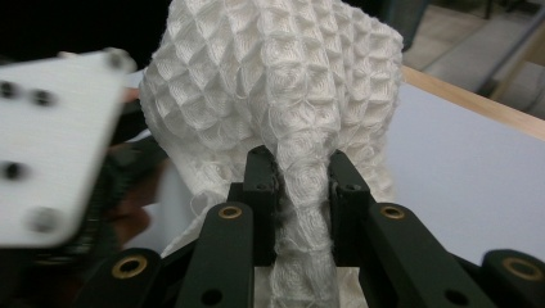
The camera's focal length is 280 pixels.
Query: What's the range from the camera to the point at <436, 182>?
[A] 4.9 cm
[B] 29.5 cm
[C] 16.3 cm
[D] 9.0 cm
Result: B
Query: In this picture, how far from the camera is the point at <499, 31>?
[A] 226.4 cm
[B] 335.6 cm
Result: A
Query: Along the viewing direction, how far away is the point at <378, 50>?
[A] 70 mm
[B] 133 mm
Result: B
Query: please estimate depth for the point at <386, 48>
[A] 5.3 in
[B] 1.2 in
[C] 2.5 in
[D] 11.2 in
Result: A
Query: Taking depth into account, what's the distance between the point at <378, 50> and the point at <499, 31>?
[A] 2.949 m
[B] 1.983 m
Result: A
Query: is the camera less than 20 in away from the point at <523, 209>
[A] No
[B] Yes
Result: B
